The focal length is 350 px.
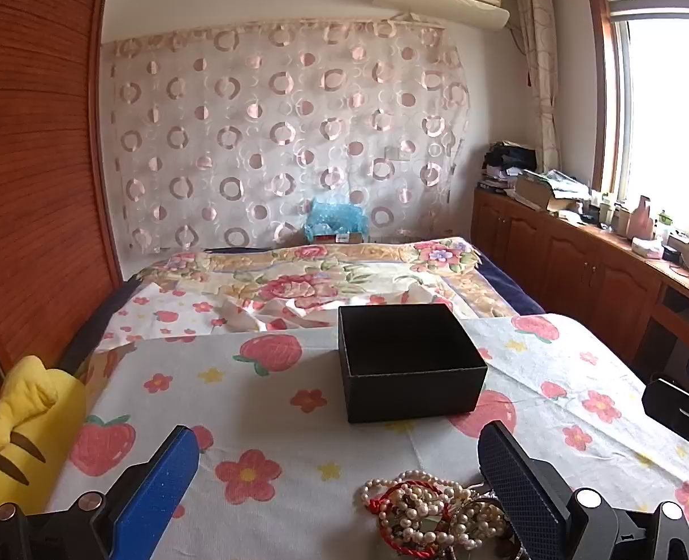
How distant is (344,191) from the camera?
7.055 feet

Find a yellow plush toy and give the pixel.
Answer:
(15, 448)

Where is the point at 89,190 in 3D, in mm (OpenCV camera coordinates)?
(-868, -343, 935)

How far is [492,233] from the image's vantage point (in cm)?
211.0

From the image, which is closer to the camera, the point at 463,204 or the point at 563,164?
the point at 563,164

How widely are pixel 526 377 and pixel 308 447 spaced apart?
0.850 feet

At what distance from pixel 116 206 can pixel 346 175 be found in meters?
1.481

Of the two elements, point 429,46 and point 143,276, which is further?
point 429,46

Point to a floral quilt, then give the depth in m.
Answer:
(317, 278), 1.282 m

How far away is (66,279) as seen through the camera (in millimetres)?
799

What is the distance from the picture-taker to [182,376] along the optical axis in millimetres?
349

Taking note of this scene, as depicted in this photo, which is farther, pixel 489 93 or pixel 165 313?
pixel 489 93

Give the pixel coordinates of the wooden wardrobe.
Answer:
(1, 171)

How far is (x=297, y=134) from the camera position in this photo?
6.375 feet

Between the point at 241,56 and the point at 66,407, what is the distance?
6.541 feet

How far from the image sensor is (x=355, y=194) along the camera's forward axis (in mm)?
2162

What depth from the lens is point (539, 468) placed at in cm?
7.1

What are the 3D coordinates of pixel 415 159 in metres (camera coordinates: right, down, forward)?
(0.443, -0.770, 2.089)

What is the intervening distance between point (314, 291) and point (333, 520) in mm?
1002

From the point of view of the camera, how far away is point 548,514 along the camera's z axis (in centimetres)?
5.5
